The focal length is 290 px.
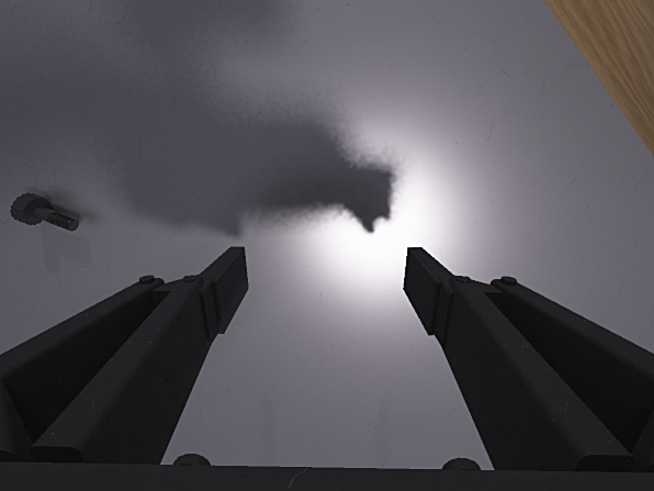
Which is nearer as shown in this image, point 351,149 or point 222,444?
point 351,149

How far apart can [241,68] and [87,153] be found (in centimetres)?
11.0

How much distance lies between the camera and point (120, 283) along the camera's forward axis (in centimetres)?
20.2

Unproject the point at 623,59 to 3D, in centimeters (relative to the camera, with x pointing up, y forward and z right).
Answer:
(55.4, 89.2, 88.4)

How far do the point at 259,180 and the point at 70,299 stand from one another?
167 mm

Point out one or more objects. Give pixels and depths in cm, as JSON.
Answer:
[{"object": "bolt", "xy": [37, 211], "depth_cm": 17.2}]

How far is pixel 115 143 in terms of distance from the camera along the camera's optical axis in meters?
0.17

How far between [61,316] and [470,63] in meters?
0.32

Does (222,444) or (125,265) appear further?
(222,444)

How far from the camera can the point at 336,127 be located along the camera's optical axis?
174 mm

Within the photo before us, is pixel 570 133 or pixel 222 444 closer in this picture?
pixel 570 133

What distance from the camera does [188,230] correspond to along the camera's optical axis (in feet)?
0.63

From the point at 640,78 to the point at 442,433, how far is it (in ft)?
4.16

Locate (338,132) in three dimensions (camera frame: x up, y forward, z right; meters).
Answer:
(0.068, 0.175, 0.007)

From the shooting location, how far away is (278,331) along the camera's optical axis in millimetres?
216

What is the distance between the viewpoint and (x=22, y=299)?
20.4 cm

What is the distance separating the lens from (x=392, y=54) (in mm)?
163

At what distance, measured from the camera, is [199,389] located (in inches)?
9.10
